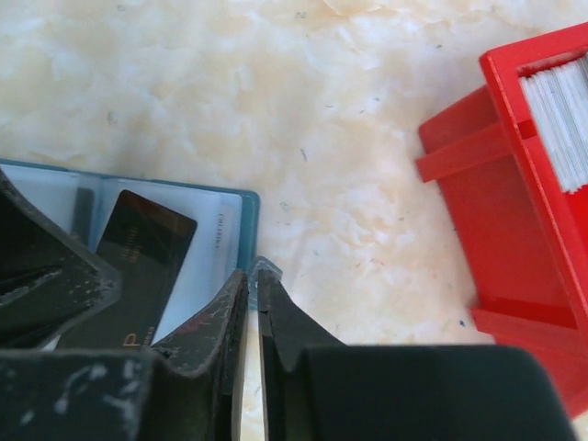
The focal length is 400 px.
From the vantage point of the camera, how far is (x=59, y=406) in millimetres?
29

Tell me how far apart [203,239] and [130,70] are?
10.0 centimetres

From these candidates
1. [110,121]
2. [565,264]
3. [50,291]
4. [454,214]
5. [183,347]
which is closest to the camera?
[183,347]

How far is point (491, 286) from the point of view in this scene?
8.80 inches

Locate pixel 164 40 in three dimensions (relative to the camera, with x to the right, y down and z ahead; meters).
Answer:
(-0.072, -0.099, 0.214)

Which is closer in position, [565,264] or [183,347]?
[183,347]

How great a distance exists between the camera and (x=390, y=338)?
22.5 centimetres

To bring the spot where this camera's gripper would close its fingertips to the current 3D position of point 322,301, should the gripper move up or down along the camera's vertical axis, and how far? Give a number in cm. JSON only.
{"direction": "down", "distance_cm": 2.3}

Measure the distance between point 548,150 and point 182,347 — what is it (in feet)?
0.577

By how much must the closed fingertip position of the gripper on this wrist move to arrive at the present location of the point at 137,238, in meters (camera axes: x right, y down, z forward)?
(-0.061, -0.013, 0.040)

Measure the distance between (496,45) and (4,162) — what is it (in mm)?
290

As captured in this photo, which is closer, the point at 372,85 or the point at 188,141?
the point at 188,141

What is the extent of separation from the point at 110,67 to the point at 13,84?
0.050m

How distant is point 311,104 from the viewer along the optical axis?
0.749 ft

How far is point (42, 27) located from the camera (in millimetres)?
201

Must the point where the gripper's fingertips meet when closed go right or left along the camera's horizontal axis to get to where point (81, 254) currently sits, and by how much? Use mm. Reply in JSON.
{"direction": "left", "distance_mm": 58}

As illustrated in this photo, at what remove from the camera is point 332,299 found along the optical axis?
0.220 meters

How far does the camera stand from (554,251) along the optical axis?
16.3cm

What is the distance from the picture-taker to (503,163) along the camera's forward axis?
17.9 cm

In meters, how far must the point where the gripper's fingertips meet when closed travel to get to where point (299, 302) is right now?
0.074

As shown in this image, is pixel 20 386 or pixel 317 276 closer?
pixel 20 386

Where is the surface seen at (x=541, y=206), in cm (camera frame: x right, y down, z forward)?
(9.7, -0.6, 16.2)

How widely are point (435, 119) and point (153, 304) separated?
17.5 cm

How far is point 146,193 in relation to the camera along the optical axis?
7.89 inches

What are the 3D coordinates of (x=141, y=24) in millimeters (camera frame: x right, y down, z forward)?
(-84, -108, 212)

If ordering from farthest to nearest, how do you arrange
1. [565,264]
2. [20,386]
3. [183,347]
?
[565,264]
[183,347]
[20,386]

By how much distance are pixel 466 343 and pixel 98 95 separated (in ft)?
0.809
